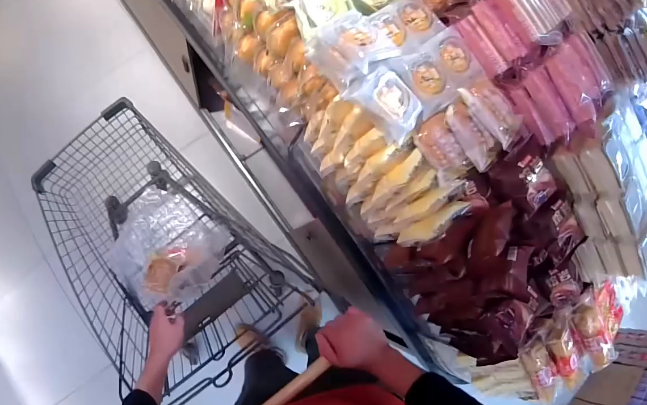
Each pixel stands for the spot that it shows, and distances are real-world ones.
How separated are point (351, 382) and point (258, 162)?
3.779 ft

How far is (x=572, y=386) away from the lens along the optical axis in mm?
548

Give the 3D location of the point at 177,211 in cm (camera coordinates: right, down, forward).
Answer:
(-45.6, 2.4, 102.8)

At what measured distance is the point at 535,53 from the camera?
1.492 feet

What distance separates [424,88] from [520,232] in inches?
11.78

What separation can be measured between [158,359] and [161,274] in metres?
0.44

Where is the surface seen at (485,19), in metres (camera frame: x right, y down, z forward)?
(0.270, -0.300, 0.471)

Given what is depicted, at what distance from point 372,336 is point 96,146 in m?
0.90

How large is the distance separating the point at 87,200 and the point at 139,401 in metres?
0.77

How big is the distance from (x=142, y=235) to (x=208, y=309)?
1.332 feet

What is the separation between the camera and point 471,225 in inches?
22.52

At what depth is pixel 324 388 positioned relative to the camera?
1.856ft

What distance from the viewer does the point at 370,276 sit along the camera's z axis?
90.4cm

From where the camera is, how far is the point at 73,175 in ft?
2.86

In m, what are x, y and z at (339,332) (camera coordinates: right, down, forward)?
(0.030, 0.221, 0.570)

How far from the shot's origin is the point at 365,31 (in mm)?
471

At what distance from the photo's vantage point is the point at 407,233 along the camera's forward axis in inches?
23.39

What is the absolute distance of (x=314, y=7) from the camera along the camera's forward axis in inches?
19.31
